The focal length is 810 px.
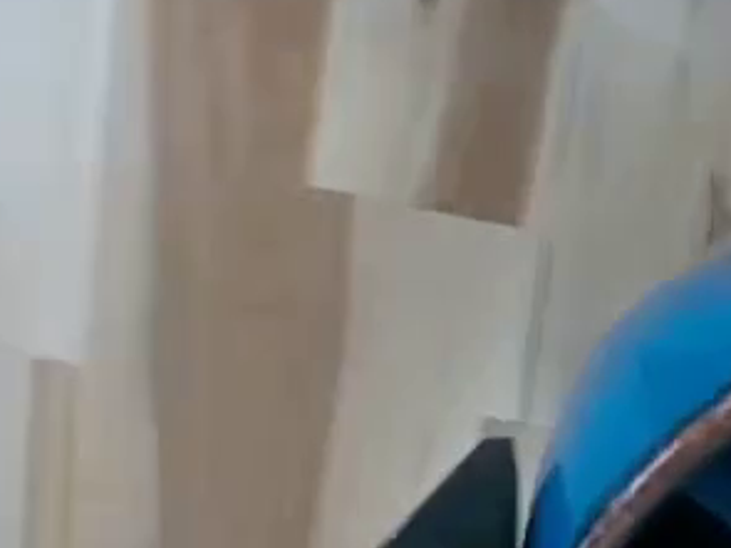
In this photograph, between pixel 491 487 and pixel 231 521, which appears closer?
pixel 491 487

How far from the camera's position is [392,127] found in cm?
16.1

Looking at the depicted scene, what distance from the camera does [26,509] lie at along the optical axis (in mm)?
192

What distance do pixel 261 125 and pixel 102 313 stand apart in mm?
54

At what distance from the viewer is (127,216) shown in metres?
0.177

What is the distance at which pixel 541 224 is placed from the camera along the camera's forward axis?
0.513ft

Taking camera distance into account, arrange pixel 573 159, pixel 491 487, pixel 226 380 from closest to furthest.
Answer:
1. pixel 491 487
2. pixel 573 159
3. pixel 226 380

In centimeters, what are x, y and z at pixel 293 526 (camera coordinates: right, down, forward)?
(-1.5, 5.6, 17.7)

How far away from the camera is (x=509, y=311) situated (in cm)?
16.0

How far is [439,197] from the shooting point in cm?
16.1

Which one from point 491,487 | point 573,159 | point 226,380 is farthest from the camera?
point 226,380

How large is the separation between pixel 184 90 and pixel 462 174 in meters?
0.058

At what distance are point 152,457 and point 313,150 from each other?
0.077 meters

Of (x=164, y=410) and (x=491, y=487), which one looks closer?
(x=491, y=487)

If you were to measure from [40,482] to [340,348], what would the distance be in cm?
7.8

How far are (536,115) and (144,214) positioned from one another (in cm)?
8.3

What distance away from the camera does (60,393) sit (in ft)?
0.609

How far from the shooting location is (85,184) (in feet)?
0.583

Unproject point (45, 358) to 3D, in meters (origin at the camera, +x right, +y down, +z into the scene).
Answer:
(-0.069, 0.019, 0.185)

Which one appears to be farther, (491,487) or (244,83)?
(244,83)

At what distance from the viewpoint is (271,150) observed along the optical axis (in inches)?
6.59

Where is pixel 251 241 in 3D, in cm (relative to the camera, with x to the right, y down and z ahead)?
(-2.3, -0.6, 17.1)

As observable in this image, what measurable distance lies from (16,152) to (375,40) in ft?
0.260
